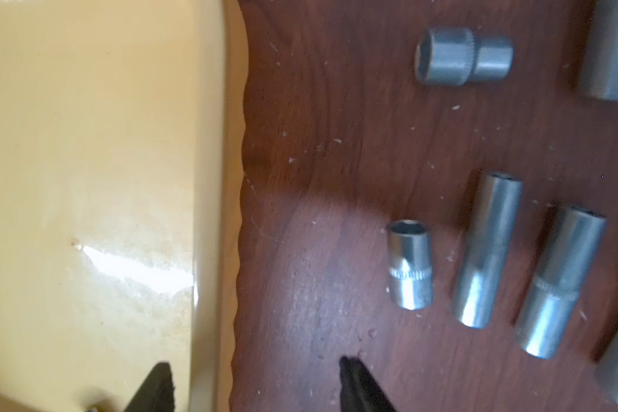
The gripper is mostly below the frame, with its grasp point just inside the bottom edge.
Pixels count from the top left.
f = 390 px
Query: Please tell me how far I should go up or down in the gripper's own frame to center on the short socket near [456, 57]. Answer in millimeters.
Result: up by 64 mm
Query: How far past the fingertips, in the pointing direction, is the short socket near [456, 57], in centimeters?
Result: 4.7 cm
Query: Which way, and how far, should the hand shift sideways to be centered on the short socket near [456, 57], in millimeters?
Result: right by 52 mm
